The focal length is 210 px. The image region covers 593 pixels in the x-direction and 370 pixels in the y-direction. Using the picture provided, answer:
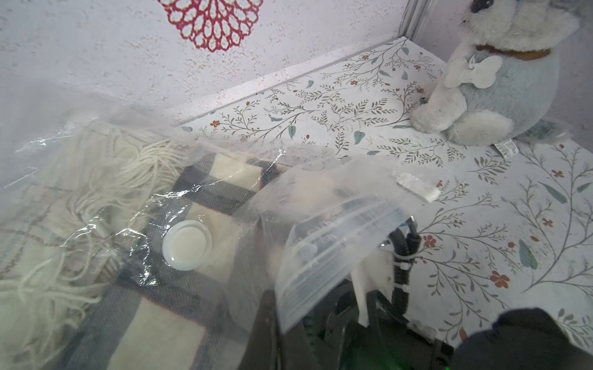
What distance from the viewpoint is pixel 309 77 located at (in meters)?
0.468

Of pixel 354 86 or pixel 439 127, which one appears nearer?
pixel 439 127

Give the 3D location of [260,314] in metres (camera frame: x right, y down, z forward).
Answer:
(-0.009, 0.046, 0.077)

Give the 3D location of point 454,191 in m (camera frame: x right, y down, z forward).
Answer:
(0.235, 0.012, 0.287)

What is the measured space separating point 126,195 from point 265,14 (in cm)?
36.7

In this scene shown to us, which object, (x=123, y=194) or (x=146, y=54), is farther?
(x=146, y=54)

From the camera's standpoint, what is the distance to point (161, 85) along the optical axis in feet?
1.271

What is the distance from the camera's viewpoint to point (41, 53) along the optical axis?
0.289 meters

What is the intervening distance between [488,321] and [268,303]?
283mm

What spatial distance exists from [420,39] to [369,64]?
18.1 centimetres

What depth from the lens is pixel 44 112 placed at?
0.333m

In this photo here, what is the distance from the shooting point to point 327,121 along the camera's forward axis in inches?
15.19

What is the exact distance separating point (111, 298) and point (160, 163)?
163 millimetres

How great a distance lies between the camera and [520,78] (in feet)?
0.854

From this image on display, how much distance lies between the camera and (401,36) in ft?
1.776

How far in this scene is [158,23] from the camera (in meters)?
0.325

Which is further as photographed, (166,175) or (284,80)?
(284,80)
